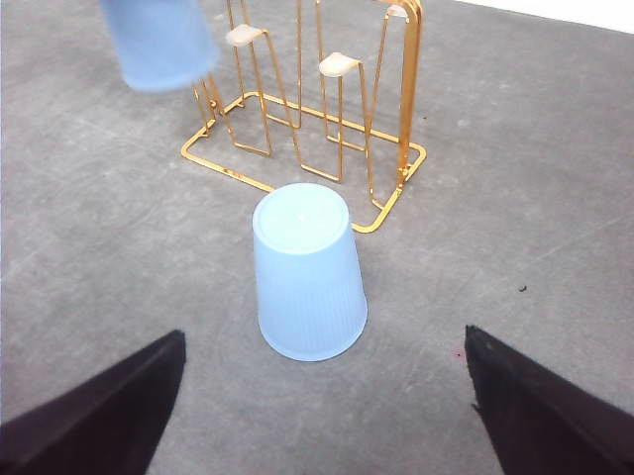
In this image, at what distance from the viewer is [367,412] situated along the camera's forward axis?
0.29 metres

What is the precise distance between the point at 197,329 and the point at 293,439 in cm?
10.9

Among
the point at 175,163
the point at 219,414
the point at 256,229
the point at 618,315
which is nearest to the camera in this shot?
the point at 256,229

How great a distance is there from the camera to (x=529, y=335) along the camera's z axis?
12.54 inches

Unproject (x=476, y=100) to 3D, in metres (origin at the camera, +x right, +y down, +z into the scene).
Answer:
(0.167, -0.150, 0.496)

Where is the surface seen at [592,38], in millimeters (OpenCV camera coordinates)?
(338, -251, 568)

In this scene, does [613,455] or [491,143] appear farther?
[491,143]

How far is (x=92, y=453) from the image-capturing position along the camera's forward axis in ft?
0.27

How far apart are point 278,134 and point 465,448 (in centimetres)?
34.3

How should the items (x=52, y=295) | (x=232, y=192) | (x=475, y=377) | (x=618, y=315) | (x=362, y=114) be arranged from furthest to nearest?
(x=362, y=114) → (x=232, y=192) → (x=52, y=295) → (x=618, y=315) → (x=475, y=377)

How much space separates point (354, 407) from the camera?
29.3cm

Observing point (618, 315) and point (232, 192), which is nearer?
point (618, 315)

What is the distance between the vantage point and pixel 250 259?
0.37 meters

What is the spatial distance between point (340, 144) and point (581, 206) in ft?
0.71

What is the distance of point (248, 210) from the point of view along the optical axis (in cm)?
40.9

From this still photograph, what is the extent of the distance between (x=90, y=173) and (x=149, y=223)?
103 mm

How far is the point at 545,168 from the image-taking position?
0.42 metres

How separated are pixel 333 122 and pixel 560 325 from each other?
29.7cm

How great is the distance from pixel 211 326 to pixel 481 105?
36.5cm

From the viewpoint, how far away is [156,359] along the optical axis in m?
0.10

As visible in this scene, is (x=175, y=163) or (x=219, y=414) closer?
(x=219, y=414)

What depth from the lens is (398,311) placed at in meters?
0.34

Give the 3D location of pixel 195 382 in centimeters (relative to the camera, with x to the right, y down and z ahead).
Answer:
(-8.9, 10.0, 30.9)
